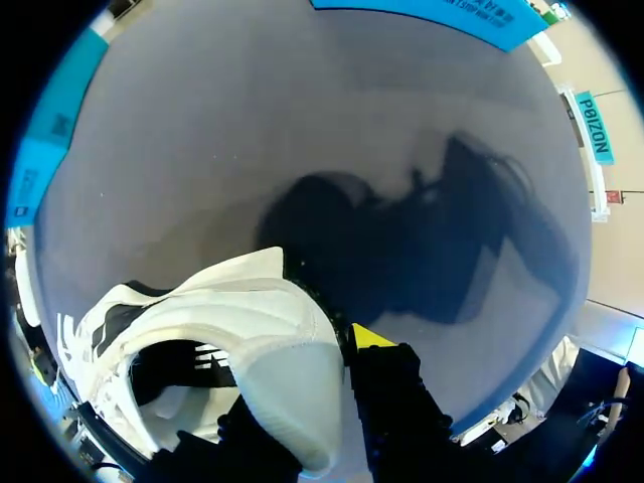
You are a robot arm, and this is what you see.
Q: Am I right that the spot at (452, 155) is closer to the camera than the spot at (165, 186), or not? True or false?
A: False.
Q: Am I right that the spot at (208, 179) is closer to the camera than the spot at (505, 179), or not? True or false?
A: True.
Q: How far away from the viewer does the spot at (387, 144) sit? Give it in cm. Just the number.
A: 14.6
